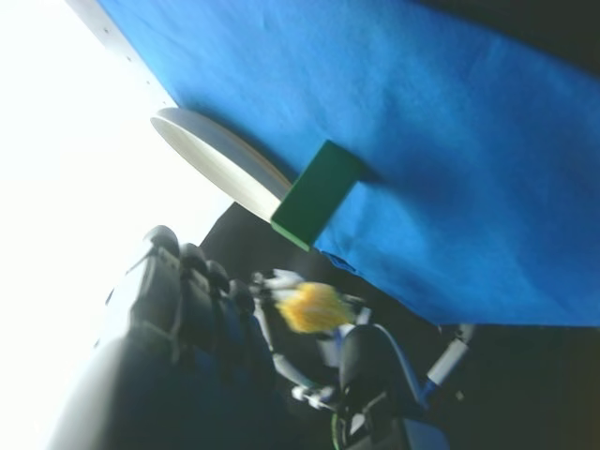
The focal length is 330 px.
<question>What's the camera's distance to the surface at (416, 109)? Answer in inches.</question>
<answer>I'd say 4.0 inches.</answer>
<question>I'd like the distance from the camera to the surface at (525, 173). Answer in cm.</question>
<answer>I'd estimate 9.7 centimeters.</answer>
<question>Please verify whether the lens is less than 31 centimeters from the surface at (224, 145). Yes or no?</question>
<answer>Yes</answer>
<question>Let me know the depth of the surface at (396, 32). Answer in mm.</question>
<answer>Looks like 80 millimeters.</answer>
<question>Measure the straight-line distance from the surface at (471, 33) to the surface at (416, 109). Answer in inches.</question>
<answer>1.3 inches</answer>
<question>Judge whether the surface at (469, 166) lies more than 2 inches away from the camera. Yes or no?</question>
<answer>Yes</answer>
